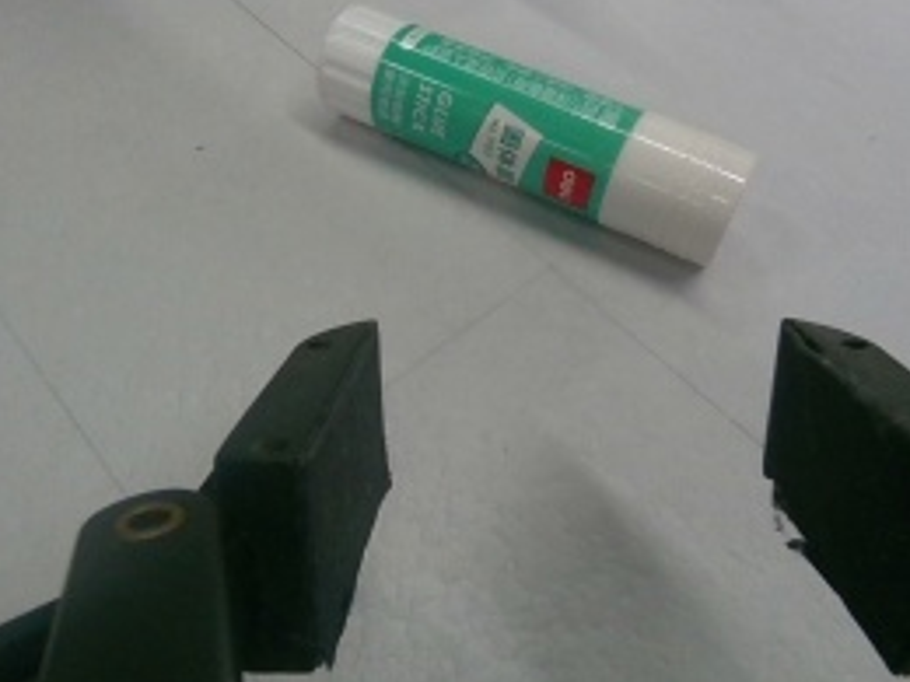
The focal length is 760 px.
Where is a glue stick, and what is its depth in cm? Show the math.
Location: (642, 173)
Edge pixels: (327, 44), (732, 211)
Span in the image = √((732 - 327)² + (211 - 44)²) = 438 px
Actual span ≈ 9.4 cm
Depth = focal length × actual span / span in the image = 760 × 9.4 / 438 = 16.3 cm
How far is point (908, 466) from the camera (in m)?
0.07
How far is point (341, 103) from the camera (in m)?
0.17
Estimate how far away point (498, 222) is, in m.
0.17
